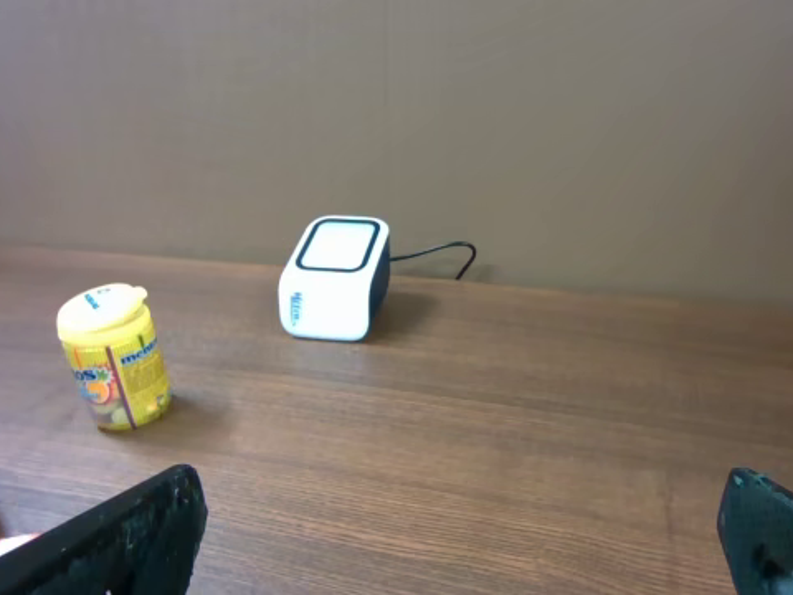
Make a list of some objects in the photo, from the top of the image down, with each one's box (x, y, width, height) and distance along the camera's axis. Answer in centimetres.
1. white box-shaped device: [278, 217, 112, 123], 50.6 cm
2. yellow plastic jar: [56, 283, 114, 147], 36.4 cm

